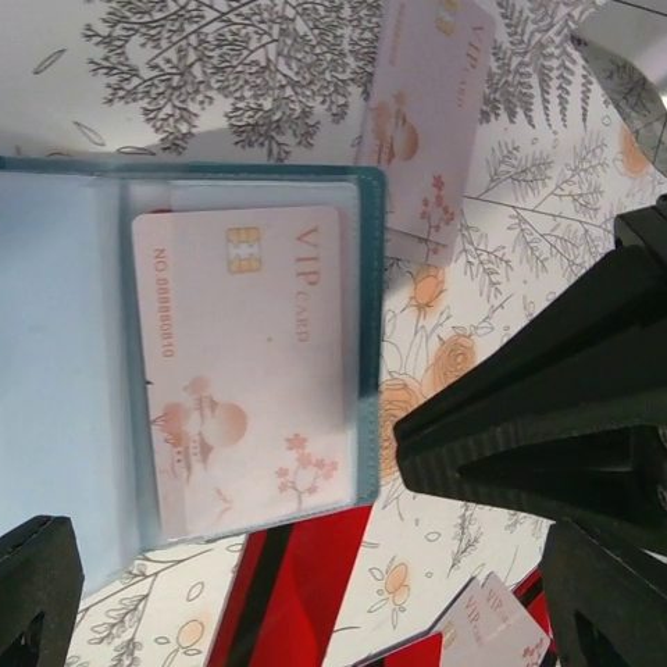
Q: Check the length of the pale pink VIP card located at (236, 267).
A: 86 millimetres
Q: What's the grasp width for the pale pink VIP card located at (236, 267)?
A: 55 millimetres
